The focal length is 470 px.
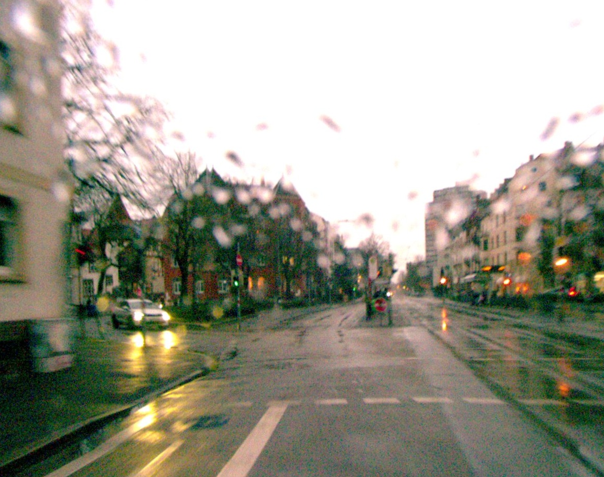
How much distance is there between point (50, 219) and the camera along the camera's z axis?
10.7 metres

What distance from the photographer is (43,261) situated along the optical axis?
10.4m

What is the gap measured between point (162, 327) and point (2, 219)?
16245mm

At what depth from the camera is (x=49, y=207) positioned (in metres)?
10.7

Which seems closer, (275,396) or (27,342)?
(275,396)

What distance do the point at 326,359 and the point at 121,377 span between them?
466cm

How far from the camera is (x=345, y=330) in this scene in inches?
767

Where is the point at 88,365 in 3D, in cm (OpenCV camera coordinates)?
(-511, 310, 1129)

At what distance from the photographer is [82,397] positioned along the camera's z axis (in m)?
8.08

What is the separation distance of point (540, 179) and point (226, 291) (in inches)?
1905

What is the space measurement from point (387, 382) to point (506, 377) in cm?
215

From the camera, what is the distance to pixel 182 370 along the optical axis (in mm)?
11304

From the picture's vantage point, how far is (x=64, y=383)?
952 centimetres

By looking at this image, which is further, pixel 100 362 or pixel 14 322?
pixel 100 362

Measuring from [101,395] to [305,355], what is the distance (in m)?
5.96

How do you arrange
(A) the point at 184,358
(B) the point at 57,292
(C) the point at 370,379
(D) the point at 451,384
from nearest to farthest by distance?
(D) the point at 451,384 < (C) the point at 370,379 < (B) the point at 57,292 < (A) the point at 184,358

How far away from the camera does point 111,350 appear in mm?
15597

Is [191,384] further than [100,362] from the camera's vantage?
No

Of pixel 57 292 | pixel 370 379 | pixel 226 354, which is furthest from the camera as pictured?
pixel 226 354

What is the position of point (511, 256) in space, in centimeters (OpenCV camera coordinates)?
(3204, 289, 7065)

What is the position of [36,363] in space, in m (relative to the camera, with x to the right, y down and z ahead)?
(-5.37, 2.56, 9.57)

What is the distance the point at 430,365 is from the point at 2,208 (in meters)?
9.17

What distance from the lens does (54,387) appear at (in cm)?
889
